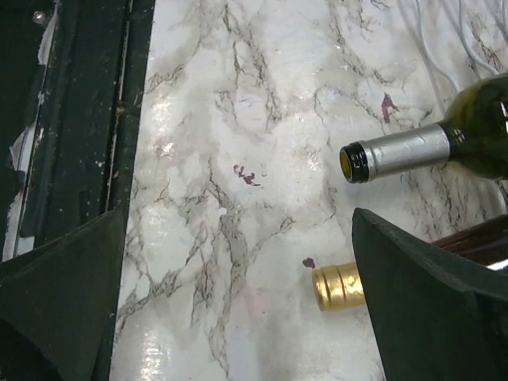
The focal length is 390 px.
fingertip plane to the silver-capped bottle (centimeters) ... 10.1
fingertip plane to the gold cap (centimeters) ... 2.1
